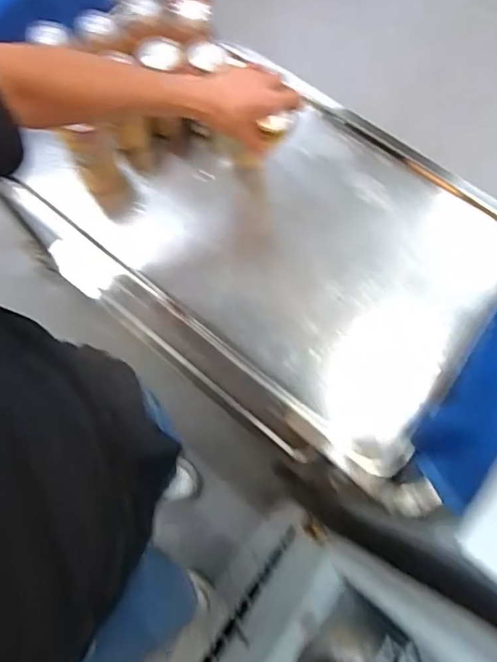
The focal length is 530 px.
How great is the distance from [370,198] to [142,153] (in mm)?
359

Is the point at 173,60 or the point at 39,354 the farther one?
the point at 173,60

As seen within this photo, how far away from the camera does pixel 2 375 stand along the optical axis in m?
0.492

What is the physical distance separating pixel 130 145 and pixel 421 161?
17.97 inches

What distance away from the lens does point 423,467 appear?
65.6 centimetres

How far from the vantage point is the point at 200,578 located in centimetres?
133.6

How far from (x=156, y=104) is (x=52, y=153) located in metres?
0.363

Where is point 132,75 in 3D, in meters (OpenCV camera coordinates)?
(-0.112, -0.248, 0.462)

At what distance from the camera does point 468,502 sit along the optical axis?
623mm

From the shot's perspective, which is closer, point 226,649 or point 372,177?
point 372,177

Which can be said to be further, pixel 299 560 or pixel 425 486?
pixel 299 560

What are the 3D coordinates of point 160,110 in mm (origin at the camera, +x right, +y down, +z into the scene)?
(-93, -233, 511)

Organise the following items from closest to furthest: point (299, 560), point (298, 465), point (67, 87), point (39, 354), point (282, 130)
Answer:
point (67, 87) → point (39, 354) → point (282, 130) → point (299, 560) → point (298, 465)

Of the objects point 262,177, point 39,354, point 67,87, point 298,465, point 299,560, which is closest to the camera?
point 67,87

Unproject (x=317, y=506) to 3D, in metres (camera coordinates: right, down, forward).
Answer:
(0.137, 0.329, 1.246)

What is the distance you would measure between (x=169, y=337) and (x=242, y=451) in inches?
12.28

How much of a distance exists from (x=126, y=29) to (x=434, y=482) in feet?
2.161

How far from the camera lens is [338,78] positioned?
226.9 centimetres

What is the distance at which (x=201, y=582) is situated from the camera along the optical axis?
1321 millimetres

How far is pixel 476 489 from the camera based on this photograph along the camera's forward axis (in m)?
0.618

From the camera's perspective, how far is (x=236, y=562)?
1312 mm

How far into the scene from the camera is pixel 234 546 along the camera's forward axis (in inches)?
52.05

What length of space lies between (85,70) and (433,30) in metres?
2.068
